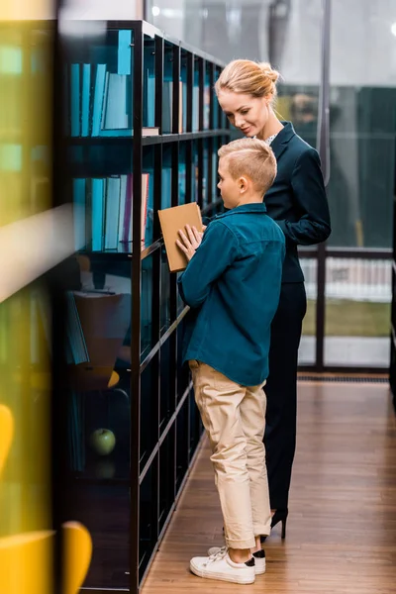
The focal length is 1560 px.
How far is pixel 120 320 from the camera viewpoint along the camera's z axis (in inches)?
168

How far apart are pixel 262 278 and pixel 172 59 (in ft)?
3.95

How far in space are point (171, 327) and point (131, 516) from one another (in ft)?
3.96

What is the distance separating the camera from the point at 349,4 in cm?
912

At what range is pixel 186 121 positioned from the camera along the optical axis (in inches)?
237

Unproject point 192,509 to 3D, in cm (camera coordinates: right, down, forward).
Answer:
(-2, 79, 583)

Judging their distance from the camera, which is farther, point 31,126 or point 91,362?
point 91,362

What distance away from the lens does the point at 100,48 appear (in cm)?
392

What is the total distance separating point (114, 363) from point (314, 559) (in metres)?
1.15

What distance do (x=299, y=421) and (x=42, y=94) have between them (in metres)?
6.61

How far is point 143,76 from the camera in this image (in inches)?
163

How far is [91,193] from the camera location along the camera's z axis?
3542 millimetres

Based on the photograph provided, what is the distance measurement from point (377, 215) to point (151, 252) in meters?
4.86

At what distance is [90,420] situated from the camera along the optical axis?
413cm

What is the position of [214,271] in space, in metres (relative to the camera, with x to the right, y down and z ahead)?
(0.04, -0.07, 4.28)

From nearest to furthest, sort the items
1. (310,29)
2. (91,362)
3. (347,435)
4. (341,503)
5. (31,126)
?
(31,126), (91,362), (341,503), (347,435), (310,29)

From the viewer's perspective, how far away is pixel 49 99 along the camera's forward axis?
1379 millimetres

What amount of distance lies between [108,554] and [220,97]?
1.38m

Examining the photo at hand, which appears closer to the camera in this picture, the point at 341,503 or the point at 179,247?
the point at 179,247

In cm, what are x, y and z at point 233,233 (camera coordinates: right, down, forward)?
(10, -17, 428)

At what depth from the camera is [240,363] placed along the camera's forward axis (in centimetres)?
445

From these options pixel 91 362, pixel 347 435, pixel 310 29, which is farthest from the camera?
pixel 310 29

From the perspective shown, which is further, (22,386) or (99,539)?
(99,539)
